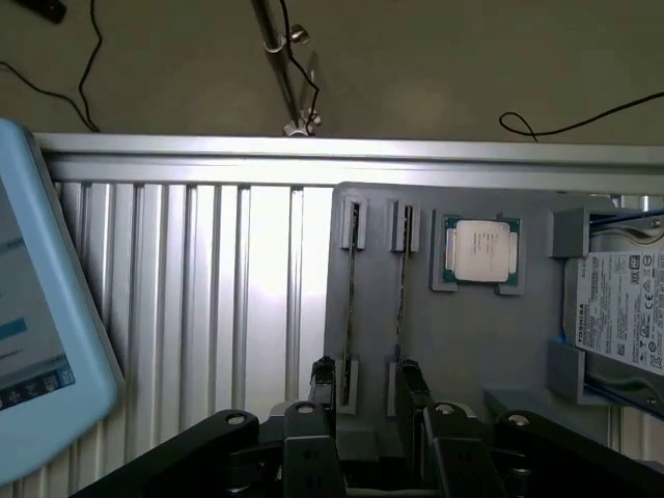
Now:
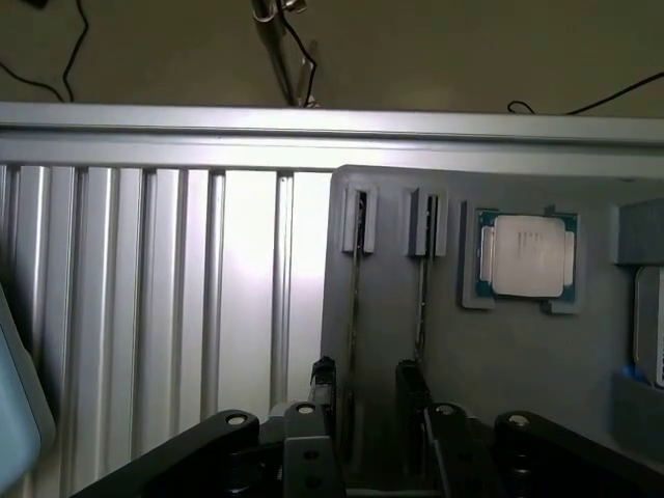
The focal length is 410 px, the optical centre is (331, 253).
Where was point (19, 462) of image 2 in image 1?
[103, 404]
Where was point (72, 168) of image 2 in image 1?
[131, 185]
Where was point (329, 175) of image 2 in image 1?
[331, 189]
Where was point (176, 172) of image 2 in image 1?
[212, 187]
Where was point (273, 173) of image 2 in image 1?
[287, 188]
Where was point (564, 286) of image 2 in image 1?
[509, 274]
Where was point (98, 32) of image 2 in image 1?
[111, 45]
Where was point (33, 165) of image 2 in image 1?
[101, 183]
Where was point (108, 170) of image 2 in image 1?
[159, 186]
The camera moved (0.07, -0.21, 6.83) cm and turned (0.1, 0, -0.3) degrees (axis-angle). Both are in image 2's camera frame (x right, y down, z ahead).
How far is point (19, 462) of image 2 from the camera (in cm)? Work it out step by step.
In image 1: (103, 404)
Lens distortion: small
Without the rotation = (103, 404) rotated by (-0.1, 0, 0.3) degrees = (102, 404)
Disparity in x = 102 - 19 = 83 px
Pixels from centre = 102 - 331 = -229 px
Depth = (focal length × move right - pixels from centre × move ahead) / disparity = (410 × 0.07 - (-229) × 6.83) / 83 = (28.7 - (-1564.07)) / 83 = 1592.77 / 83 = 19.2 cm
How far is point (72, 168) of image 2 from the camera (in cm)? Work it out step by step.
In image 1: (131, 185)
Lens distortion: small
Without the rotation = (131, 185) rotated by (-0.1, 0, 0.3) degrees = (131, 185)
Disparity in x = 131 - 72 = 59 px
Pixels from centre = 131 - 331 = -200 px
Depth = (focal length × move right - pixels from centre × move ahead) / disparity = (410 × 0.07 - (-200) × 6.83) / 59 = (28.7 - (-1366)) / 59 = 1394.7 / 59 = 23.6 cm
